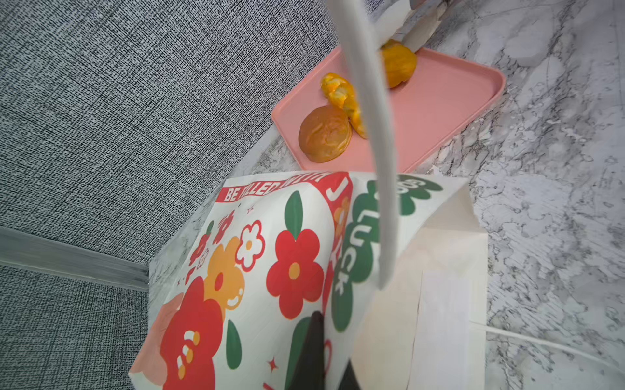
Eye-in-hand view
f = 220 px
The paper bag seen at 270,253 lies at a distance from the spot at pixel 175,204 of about 21 in.
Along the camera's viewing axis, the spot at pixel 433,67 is 13 in out.
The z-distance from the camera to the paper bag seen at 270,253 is 5 in.
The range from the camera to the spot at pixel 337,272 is 3 in.
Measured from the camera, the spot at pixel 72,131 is 15 in away.
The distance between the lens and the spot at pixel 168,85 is 17 in.
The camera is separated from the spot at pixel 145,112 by 17 in.
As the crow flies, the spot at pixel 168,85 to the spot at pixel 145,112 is 3 in.
